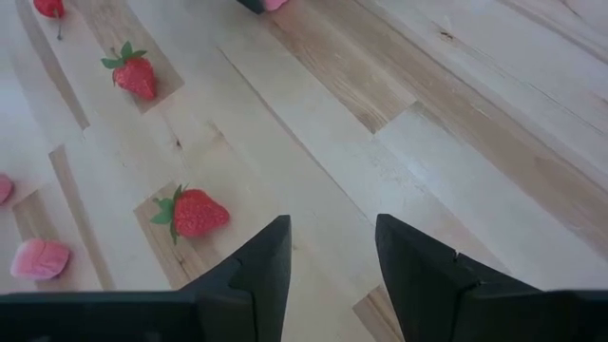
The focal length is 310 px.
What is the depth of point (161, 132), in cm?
25.8
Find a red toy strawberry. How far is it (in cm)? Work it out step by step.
Pixel: (134, 79)
Opposite edges: (118, 84), (150, 64)
Size in the image = sqrt((150 - 118)^2 + (84 - 64)^2) = 38 px
Real size ≈ 3.1 cm
Depth = focal length * real size / size in the image = 310 * 3.1 / 38 = 25.3 cm
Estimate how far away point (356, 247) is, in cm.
20.0
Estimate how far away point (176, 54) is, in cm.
28.6
